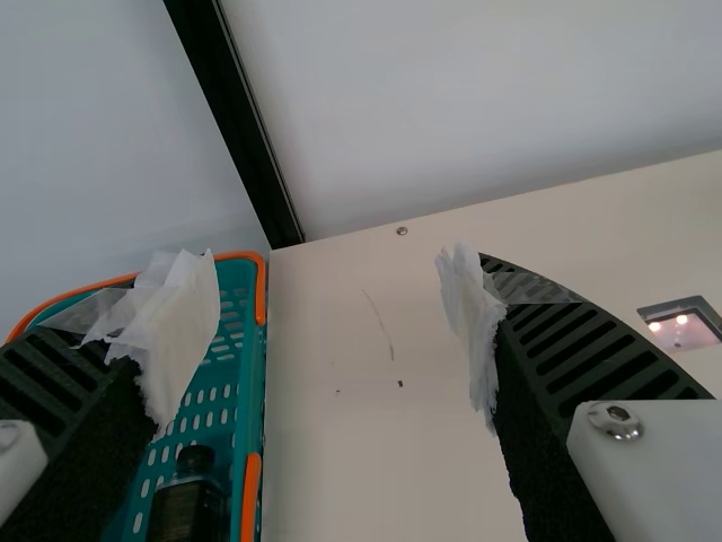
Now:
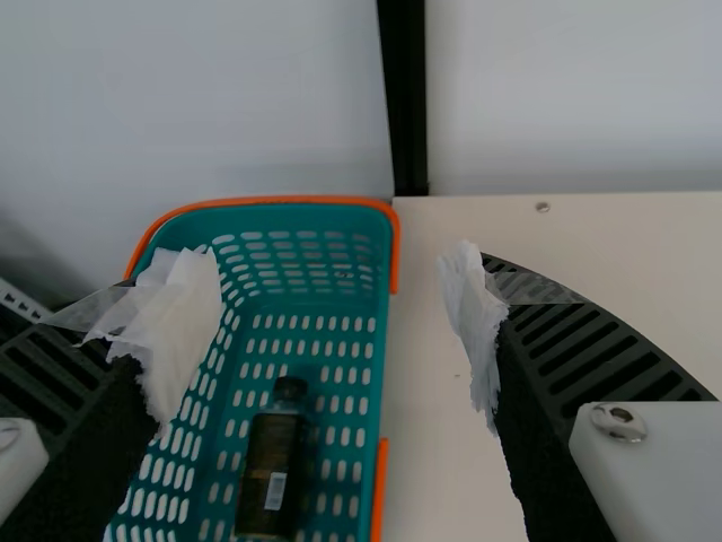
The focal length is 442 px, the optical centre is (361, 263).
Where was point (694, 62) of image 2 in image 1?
[480, 91]
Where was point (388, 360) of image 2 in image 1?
[274, 394]
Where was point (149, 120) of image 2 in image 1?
[24, 223]
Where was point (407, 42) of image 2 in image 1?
[235, 107]
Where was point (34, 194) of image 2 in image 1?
out of view
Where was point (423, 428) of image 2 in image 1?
[311, 449]
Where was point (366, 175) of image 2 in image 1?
[246, 239]
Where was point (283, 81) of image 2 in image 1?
[145, 164]
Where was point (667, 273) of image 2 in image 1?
[512, 261]
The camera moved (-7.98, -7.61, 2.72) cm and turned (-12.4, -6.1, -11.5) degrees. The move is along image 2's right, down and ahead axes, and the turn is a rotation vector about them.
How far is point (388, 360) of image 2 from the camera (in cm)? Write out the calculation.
Same point in image 1: (274, 394)
Lens distortion: small
With the camera's turn undone = (274, 394) rotated by (12.4, 6.1, 11.5) degrees = (310, 280)
Disparity in y = 280 − 360 = -80 px
Pixels from centre = 280 − 263 = 17 px
Depth = (focal length × move down − pixels from centre × move ahead) ÷ disparity = (442 × (-7.61) − 17 × 2.72) ÷ (-80) = (-3363.62 − 46.24) ÷ (-80) = -3409.86 ÷ (-80) = 42.6 cm
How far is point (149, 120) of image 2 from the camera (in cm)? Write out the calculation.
Same point in image 1: (24, 223)
Lens distortion: small
With the camera's turn undone = (24, 223) rotated by (12.4, 6.1, 11.5) degrees = (100, 68)
Disparity in y = 68 − 120 = -52 px
Pixels from centre = 68 − 263 = -195 px
Depth = (focal length × move down − pixels from centre × move ahead) ÷ disparity = (442 × (-7.61) − (-195) × 2.72) ÷ (-52) = (-3363.62 − (-530.4)) ÷ (-52) = -2833.22 ÷ (-52) = 54.5 cm
